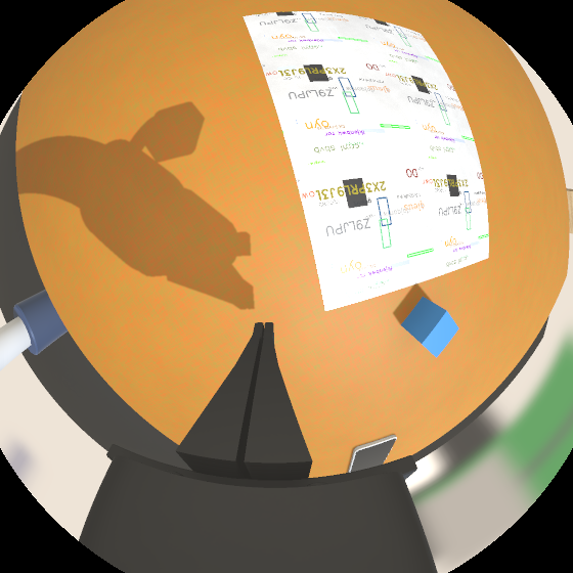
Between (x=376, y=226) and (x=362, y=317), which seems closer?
(x=376, y=226)

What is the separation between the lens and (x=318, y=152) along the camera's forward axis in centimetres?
11.8

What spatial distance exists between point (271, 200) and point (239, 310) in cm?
8.2

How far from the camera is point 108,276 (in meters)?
0.13

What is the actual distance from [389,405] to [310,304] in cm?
18.1

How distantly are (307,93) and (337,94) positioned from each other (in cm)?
2.3

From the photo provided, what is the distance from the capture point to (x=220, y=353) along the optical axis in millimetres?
159

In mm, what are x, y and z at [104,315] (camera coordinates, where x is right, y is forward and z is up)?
(-176, 142, -28)

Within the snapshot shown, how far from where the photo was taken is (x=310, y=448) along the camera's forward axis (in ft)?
0.72

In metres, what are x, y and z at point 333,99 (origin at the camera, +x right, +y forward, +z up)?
(0.034, 0.104, 0.138)

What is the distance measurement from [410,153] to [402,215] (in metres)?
0.06

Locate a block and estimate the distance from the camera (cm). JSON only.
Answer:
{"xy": [431, 325], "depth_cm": 13.3}

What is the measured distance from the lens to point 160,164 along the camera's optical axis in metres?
0.11

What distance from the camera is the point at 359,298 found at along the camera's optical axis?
0.15 meters

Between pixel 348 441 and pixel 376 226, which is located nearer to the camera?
pixel 376 226

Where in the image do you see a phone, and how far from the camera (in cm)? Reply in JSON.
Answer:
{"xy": [371, 453], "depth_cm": 23.3}

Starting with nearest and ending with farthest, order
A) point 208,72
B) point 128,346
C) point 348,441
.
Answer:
point 208,72 → point 128,346 → point 348,441

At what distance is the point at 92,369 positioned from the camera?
1173mm

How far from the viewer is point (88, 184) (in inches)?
4.10
